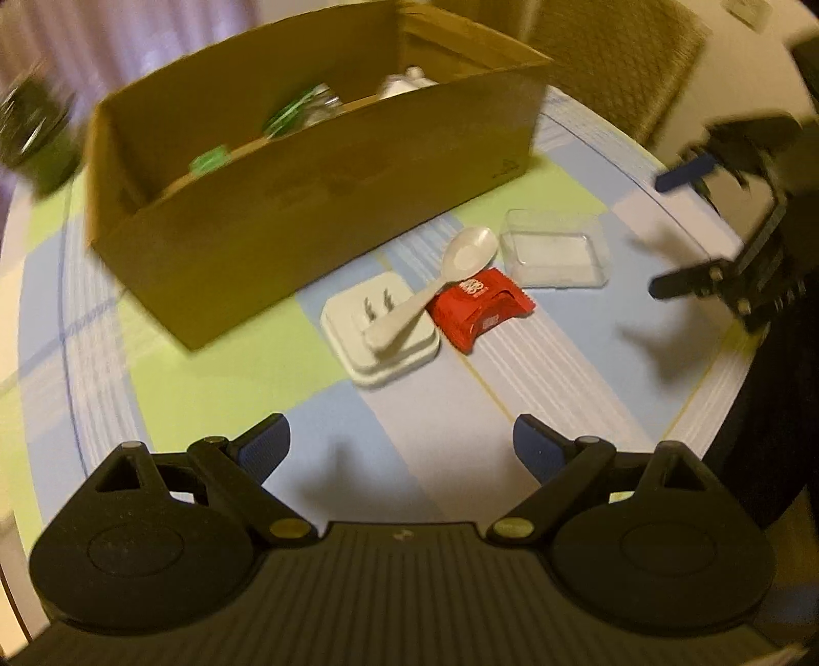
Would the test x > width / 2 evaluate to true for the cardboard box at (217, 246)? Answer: No.
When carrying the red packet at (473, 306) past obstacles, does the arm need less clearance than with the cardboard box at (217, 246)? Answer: Yes.
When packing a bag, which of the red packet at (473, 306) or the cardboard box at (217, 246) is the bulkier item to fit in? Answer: The cardboard box.
